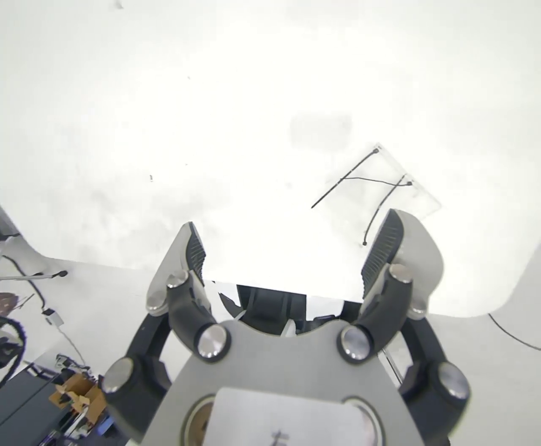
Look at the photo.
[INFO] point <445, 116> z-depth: 18.5cm
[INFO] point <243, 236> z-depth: 31.0cm
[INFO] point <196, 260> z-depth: 9.9cm
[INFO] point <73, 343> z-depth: 257.9cm
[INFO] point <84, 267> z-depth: 174.0cm
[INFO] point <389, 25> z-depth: 16.9cm
